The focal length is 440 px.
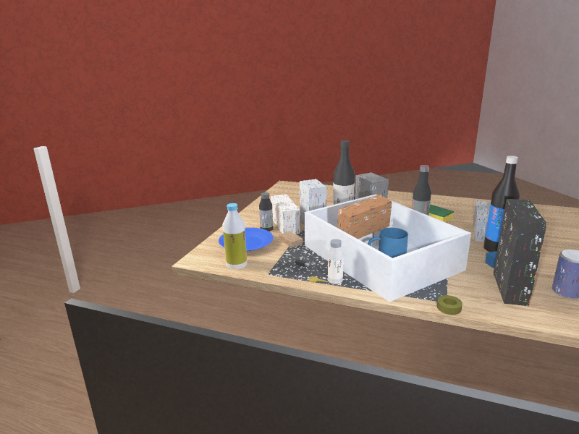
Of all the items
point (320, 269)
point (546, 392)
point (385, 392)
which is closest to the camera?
point (385, 392)

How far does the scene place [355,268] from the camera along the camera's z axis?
1.235 meters

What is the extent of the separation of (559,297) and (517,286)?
0.145m

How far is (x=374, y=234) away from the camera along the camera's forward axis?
142.6cm

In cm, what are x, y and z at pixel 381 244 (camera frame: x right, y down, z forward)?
(27.6, 8.3, 131.0)

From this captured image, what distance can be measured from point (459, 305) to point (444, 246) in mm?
174

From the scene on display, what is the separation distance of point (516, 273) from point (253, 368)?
689 mm

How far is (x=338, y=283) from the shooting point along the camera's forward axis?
1227mm

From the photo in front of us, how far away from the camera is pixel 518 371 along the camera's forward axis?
2.205m

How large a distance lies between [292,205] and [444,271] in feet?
1.838

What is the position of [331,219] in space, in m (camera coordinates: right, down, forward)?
(0.142, 0.008, 1.467)

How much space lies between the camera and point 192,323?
263.8 centimetres

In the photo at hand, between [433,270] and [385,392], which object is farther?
[433,270]

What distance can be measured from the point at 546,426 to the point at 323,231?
773mm

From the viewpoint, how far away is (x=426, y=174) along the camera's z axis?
1.471 m

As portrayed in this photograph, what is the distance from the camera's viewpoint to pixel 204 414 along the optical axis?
0.957 m

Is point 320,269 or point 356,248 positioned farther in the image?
point 320,269

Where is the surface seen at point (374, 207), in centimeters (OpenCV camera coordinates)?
(25.6, -2.9, 132.1)

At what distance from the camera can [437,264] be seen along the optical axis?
3.927ft

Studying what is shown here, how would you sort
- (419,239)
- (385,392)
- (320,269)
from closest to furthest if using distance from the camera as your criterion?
(385,392)
(320,269)
(419,239)

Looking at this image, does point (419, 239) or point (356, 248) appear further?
point (419, 239)

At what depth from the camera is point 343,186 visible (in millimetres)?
1557

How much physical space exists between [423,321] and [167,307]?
5.218 feet
